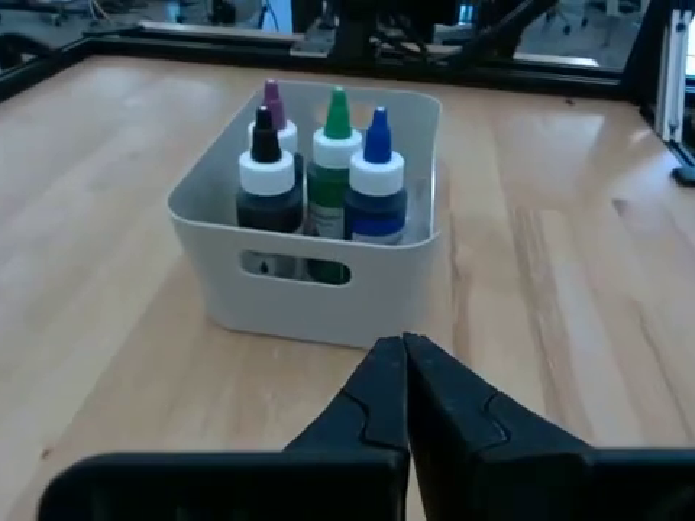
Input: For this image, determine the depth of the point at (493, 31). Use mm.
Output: roughly 583mm
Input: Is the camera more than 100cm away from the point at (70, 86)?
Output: no
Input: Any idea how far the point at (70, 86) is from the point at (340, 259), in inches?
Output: roughly 20.4in
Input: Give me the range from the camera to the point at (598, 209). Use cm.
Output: roughly 38.6cm
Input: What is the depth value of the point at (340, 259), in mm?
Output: roughly 219mm
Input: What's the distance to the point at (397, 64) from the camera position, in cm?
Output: roughly 60.2cm
